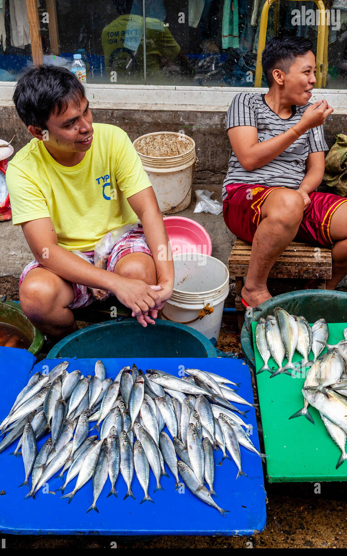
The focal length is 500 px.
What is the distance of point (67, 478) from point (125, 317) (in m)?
1.09

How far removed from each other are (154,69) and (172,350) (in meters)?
3.56

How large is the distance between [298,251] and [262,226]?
15.5 inches

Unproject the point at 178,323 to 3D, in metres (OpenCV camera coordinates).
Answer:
(0.03, 0.26, 2.90)

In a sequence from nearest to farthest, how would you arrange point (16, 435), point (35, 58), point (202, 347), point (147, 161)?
point (16, 435), point (202, 347), point (147, 161), point (35, 58)

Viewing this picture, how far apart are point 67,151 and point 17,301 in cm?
146

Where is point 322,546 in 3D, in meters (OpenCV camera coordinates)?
(0.71, 1.28, 2.37)

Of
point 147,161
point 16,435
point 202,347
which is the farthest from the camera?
point 147,161

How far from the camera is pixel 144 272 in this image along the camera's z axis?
113 inches

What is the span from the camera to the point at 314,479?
6.59 ft

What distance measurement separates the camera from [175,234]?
4170 millimetres

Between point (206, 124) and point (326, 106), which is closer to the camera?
point (326, 106)

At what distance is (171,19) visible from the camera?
5.12 m

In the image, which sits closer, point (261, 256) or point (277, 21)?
point (261, 256)

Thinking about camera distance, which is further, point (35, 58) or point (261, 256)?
point (35, 58)

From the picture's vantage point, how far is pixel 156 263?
2992mm

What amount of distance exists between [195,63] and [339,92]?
1538 millimetres

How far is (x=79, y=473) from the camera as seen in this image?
2.03 meters

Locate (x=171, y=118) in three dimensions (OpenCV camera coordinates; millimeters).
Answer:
(-20, -1576, 4944)

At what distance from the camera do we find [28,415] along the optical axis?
7.52 feet

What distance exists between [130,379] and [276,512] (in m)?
1.03

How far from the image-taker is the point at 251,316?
285 centimetres
